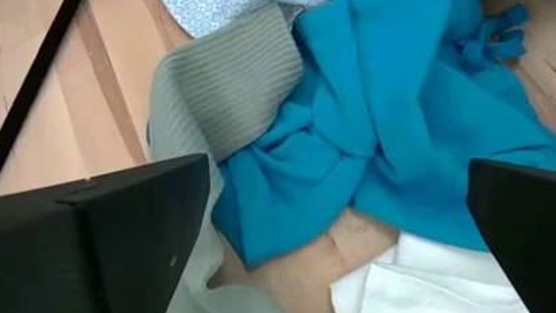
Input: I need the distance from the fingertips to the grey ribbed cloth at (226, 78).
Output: From the fingertips, the distance to the grey ribbed cloth at (226, 78) comes to 17.1 cm.
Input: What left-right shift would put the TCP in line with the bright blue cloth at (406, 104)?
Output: With respect to the gripper tips, the lateral displacement of the bright blue cloth at (406, 104) is 4.7 cm right.
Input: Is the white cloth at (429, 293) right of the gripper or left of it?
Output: The lateral correction needed for the white cloth at (429, 293) is to the right.
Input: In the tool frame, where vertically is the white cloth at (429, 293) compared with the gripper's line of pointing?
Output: In the eye-in-hand camera, the up/down gap between the gripper's aim and the white cloth at (429, 293) is 12.2 cm down.
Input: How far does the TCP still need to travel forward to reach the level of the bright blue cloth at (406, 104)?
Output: Looking down the gripper's axis, the fingertips are behind the bright blue cloth at (406, 104) by 12.6 cm.
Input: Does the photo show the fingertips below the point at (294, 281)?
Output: No.
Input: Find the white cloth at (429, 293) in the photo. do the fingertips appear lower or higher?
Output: In the photo, the fingertips appear higher than the white cloth at (429, 293).
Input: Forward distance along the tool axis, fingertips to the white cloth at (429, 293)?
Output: The along-axis distance from the fingertips to the white cloth at (429, 293) works out to 8.6 cm.
